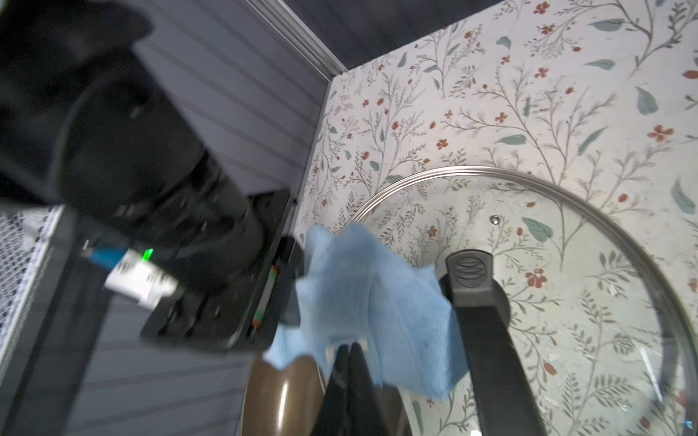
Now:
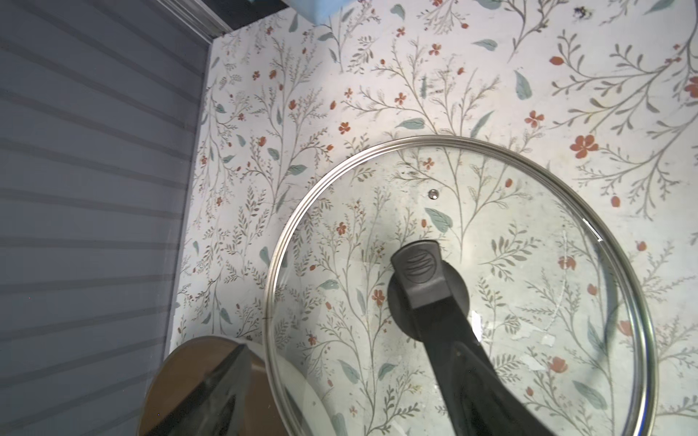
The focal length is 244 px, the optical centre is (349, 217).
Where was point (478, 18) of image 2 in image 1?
[594, 40]
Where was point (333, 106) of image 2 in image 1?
[432, 125]
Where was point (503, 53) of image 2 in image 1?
[622, 71]
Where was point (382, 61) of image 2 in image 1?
[484, 86]
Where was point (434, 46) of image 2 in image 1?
[541, 69]
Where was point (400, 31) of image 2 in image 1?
[505, 59]
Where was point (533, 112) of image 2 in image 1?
[660, 127]
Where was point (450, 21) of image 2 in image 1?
[560, 47]
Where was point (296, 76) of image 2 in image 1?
[400, 102]
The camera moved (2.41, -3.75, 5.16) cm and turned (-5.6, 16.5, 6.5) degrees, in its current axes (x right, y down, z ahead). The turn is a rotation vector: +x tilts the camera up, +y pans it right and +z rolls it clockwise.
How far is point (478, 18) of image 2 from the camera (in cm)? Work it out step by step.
Match in image 1: (594, 40)
Lens distortion: small, but non-square pixels can throw off triangulation
Depth by eye ≈ 26.8 cm
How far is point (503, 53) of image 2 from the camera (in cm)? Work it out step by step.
Match in image 1: (622, 71)
Lens distortion: small, but non-square pixels can throw off triangulation
Depth by eye ≈ 25.3 cm
